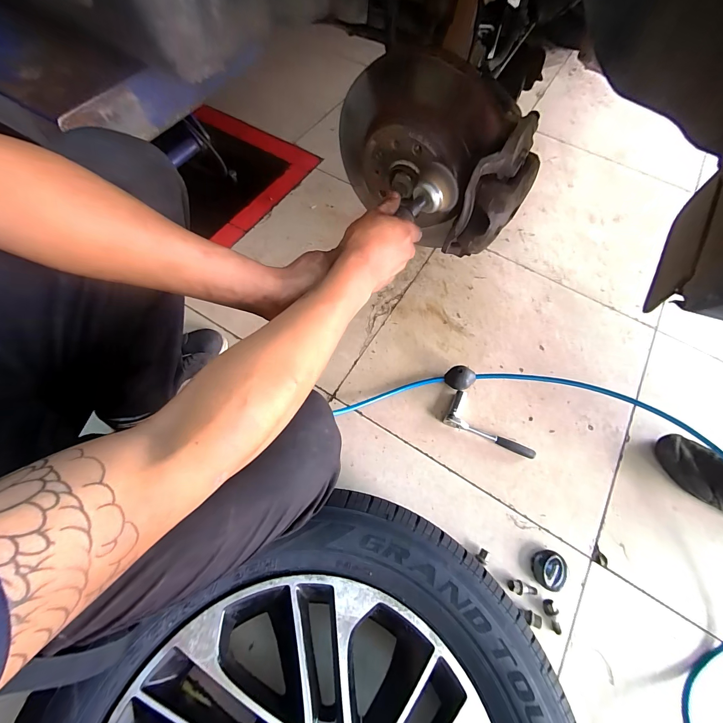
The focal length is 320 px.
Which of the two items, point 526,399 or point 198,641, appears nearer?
point 198,641

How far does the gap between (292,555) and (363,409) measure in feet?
1.100

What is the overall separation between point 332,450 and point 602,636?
632 millimetres

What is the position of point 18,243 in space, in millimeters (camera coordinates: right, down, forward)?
(-295, -102, 276)

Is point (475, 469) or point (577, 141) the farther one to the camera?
point (577, 141)

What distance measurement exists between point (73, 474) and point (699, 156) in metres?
1.617

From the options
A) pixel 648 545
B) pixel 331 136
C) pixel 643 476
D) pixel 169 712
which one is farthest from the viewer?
pixel 331 136

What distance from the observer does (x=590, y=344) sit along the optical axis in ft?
2.559

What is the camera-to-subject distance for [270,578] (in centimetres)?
41.2

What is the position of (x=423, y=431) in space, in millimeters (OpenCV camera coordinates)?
(134, 150, 693)

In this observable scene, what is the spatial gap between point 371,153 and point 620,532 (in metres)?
0.807

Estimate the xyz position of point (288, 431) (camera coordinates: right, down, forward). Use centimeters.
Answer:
(-7.1, 6.9, 31.4)

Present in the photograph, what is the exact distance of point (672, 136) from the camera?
1014 millimetres

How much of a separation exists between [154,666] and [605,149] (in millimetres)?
1695

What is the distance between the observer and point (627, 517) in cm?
62.9

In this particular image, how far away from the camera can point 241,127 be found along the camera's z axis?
1030 mm

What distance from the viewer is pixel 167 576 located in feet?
0.905

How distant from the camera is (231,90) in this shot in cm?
117.0

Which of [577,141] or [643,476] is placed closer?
[643,476]

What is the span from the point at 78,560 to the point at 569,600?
0.740 m

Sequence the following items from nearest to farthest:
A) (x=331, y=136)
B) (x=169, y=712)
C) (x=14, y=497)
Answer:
(x=14, y=497)
(x=169, y=712)
(x=331, y=136)

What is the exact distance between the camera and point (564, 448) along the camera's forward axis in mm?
680

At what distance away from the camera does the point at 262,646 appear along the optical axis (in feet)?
1.749
